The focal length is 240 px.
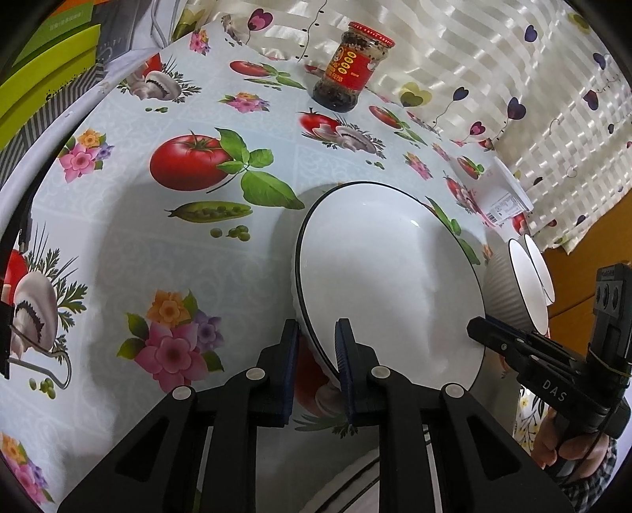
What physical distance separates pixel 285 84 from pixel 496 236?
43.4 cm

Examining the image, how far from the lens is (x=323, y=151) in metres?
0.228

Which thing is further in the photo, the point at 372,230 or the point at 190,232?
the point at 372,230

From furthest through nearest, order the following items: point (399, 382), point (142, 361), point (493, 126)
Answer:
point (493, 126), point (142, 361), point (399, 382)

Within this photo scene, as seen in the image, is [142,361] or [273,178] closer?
[142,361]

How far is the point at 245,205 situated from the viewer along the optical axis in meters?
0.162

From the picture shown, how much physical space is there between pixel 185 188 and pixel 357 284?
0.138 m

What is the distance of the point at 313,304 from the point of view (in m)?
0.142

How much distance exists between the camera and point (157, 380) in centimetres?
9.5

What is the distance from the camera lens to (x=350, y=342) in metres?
0.096

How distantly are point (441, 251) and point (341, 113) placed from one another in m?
0.241

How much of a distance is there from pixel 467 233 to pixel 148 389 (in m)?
0.370

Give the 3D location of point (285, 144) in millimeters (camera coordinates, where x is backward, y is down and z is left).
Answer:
(-210, -115, 27)

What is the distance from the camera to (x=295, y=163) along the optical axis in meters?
0.202

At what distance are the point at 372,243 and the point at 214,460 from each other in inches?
6.55

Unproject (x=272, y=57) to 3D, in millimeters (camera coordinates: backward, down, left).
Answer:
(-331, -394, 80)

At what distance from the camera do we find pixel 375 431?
0.126m

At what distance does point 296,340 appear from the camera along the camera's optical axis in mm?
106

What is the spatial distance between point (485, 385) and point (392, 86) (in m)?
0.537

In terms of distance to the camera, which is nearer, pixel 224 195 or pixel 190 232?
pixel 190 232

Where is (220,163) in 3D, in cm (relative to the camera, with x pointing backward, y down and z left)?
(-17.0, -8.0, 7.4)

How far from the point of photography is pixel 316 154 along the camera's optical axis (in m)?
0.221

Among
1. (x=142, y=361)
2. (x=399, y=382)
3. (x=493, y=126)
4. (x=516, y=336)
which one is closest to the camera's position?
(x=399, y=382)
